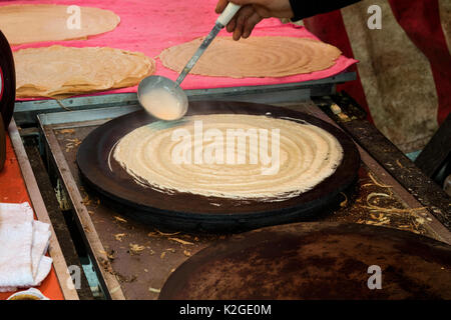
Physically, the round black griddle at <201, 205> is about 0.35 m in length.
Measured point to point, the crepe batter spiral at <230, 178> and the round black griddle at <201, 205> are 0.09 m apart.
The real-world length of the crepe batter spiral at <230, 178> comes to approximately 0.32 m.
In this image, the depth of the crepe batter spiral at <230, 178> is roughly 1.23 m.
